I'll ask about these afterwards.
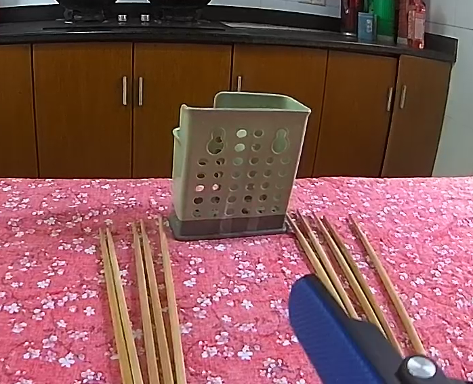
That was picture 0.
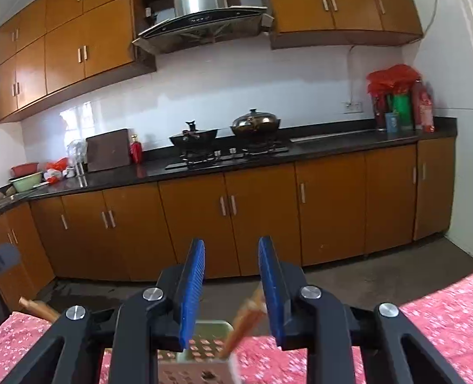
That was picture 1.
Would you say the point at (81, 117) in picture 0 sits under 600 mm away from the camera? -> no
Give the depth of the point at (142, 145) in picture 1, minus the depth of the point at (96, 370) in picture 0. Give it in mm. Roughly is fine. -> 1682 mm
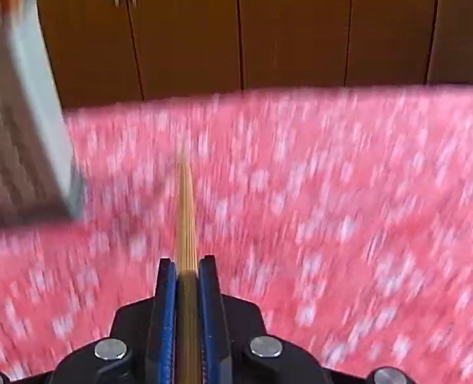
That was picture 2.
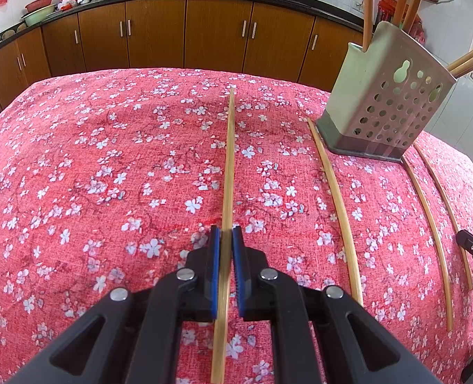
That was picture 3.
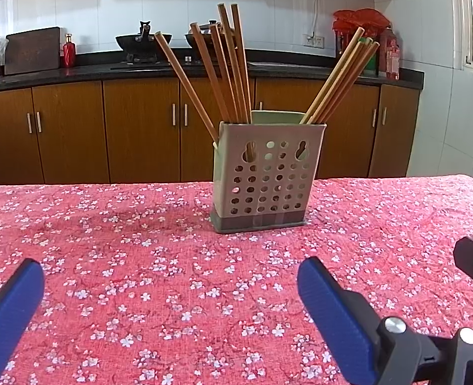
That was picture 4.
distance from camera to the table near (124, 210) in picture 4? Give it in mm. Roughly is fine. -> 412 mm
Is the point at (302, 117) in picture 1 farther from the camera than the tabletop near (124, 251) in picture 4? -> yes
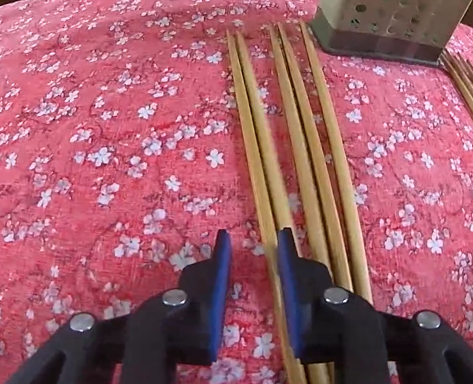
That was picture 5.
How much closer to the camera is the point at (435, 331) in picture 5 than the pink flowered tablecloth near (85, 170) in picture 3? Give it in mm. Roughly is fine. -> 79 mm
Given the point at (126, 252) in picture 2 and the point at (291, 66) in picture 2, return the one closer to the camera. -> the point at (126, 252) in picture 2
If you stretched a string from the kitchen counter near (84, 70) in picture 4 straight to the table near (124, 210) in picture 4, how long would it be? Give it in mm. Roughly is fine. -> 1366 mm
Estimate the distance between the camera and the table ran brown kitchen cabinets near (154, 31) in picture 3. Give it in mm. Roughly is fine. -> 949 mm
